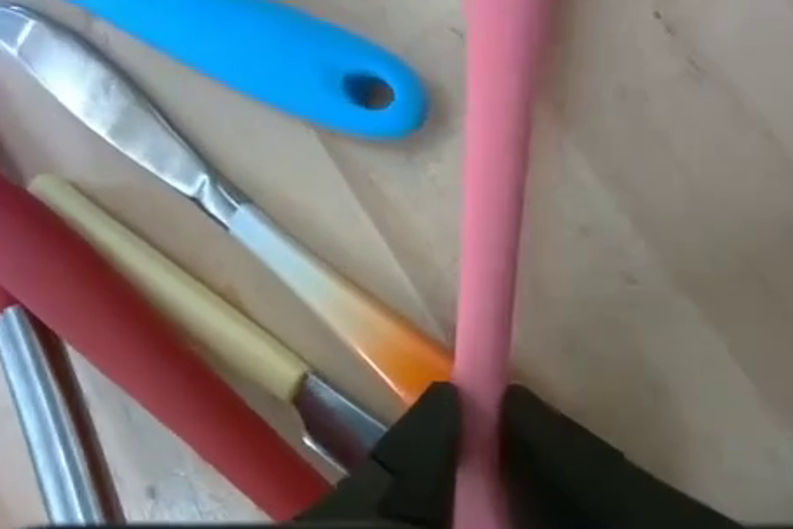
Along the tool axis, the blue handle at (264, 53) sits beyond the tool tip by 47 mm.
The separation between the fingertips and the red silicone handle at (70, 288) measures 105 mm.
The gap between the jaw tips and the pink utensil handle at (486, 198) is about 43 mm.
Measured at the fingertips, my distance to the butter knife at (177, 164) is 109 mm.
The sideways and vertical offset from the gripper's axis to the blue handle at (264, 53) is 48 mm left and 67 mm up.
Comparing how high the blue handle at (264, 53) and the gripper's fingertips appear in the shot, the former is higher.
